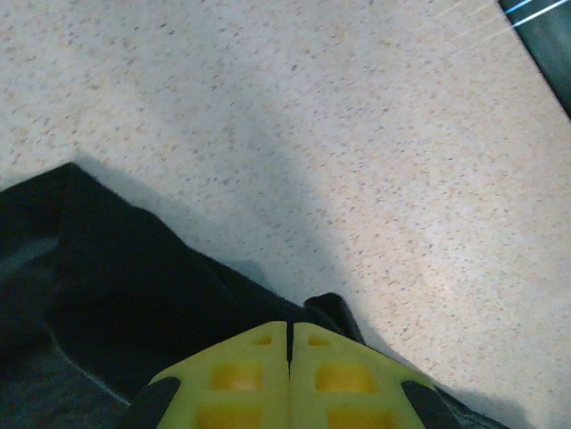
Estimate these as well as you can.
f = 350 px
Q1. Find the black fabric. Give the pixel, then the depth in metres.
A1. (x=107, y=295), 0.210 m

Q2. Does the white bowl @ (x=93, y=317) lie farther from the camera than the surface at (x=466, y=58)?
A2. I can't tell, because I don't see any white bowl.

